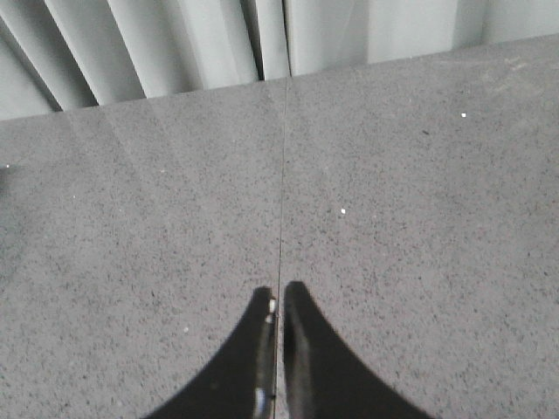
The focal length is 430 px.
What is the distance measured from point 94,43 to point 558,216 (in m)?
0.653

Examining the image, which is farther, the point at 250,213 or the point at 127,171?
the point at 127,171

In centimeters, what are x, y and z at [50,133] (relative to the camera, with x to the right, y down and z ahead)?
(-35.0, -10.3, 67.1)

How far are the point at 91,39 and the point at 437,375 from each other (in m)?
0.648

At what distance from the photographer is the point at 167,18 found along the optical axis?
2.117ft

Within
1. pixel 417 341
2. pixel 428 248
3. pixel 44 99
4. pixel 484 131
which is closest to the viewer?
pixel 417 341

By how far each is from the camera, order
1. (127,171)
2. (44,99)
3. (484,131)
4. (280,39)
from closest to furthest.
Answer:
(484,131)
(127,171)
(280,39)
(44,99)

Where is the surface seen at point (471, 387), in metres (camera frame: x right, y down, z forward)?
(0.132, 0.127, 0.294)

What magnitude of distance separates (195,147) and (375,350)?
35.7cm

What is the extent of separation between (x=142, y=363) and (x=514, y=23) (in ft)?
2.133

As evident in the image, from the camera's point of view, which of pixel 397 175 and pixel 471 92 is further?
pixel 471 92

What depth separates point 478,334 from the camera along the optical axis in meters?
0.319

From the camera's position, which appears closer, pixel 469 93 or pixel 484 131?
pixel 484 131

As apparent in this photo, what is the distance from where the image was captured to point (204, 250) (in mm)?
432

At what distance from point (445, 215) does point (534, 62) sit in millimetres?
307

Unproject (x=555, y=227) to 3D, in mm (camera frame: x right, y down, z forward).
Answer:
(241, 24, 375)

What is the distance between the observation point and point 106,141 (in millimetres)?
623

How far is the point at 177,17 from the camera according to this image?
2.078ft

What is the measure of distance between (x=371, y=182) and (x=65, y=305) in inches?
12.88

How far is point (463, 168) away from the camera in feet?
1.468

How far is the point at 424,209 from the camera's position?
1.369 feet

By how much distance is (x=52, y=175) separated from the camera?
22.94 inches

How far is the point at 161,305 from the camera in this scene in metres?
0.392
